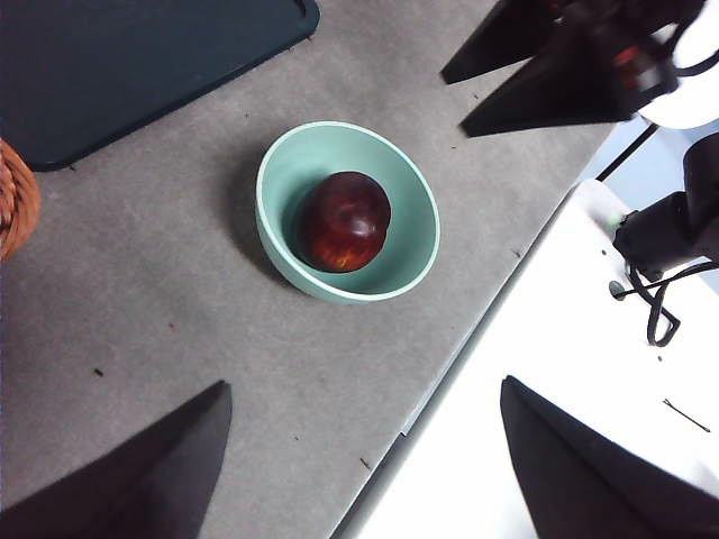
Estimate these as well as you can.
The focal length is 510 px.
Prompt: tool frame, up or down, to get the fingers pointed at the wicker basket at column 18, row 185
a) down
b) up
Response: b)

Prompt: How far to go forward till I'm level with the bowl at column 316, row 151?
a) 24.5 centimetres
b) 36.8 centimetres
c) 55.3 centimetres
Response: a)

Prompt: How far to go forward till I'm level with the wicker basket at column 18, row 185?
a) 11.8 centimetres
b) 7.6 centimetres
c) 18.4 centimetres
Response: a)

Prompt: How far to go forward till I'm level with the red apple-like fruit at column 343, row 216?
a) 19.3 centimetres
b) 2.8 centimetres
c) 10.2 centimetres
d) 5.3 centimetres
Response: a)

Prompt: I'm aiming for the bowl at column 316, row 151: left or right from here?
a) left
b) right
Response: a)

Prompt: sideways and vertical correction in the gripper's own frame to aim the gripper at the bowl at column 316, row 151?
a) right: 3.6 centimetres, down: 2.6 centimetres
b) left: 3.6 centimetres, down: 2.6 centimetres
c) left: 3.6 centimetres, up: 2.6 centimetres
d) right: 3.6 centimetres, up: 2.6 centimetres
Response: c)

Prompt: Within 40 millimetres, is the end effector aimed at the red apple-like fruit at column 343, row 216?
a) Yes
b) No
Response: a)

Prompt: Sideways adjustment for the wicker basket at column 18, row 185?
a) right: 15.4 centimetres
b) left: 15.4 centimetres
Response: b)

